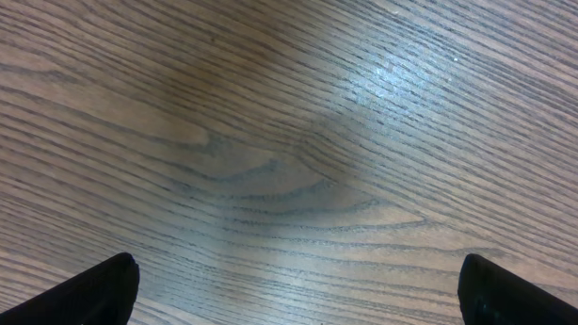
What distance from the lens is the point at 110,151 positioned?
0.173m

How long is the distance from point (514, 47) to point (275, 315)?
8.21 inches

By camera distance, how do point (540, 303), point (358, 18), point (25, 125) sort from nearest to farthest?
1. point (540, 303)
2. point (358, 18)
3. point (25, 125)

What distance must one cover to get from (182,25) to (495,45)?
0.158 meters

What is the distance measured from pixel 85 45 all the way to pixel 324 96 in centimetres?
12.5

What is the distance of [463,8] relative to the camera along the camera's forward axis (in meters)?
0.146

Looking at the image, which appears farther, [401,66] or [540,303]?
[401,66]

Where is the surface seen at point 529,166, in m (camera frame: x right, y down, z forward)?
(0.136, 0.002, 0.168)

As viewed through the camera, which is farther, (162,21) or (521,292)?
(162,21)

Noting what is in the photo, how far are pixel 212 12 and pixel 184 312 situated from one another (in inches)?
7.30

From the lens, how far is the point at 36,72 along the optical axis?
6.36 inches

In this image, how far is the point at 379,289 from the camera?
195 millimetres

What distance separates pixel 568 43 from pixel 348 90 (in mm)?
111

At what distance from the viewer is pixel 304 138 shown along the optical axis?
168mm

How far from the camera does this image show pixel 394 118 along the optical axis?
163 millimetres

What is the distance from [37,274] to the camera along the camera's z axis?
20.0cm

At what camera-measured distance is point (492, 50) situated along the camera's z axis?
0.496ft

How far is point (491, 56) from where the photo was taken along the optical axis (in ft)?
0.499

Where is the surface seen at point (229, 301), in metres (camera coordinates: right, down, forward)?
(-0.039, 0.092, 0.201)

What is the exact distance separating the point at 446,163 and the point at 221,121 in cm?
12.7

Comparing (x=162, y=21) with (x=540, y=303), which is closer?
(x=540, y=303)

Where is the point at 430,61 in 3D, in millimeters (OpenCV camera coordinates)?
(72, -52, 154)

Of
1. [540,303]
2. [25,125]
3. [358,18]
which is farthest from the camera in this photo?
[25,125]
